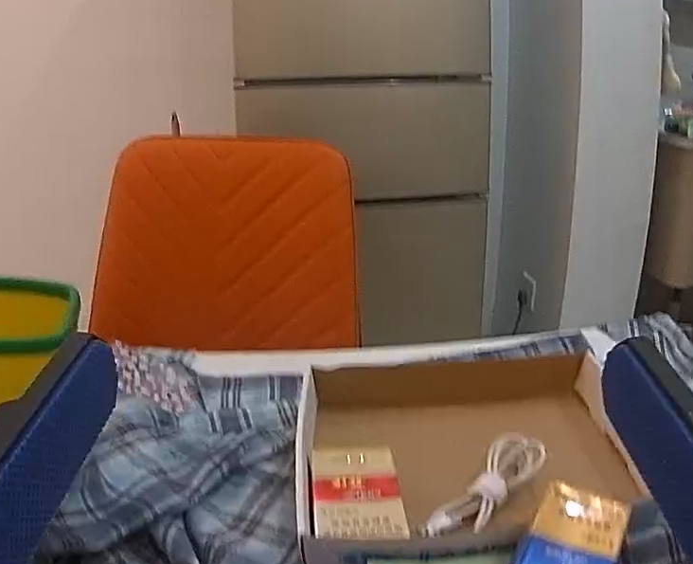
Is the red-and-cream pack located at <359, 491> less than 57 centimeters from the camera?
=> yep
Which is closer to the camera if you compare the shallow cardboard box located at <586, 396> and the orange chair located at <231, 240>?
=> shallow cardboard box
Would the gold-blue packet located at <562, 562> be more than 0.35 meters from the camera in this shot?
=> nope
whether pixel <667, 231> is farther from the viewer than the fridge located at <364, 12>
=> yep
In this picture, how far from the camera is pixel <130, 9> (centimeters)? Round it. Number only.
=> 141
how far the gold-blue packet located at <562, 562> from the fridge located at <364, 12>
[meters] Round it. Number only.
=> 1.00
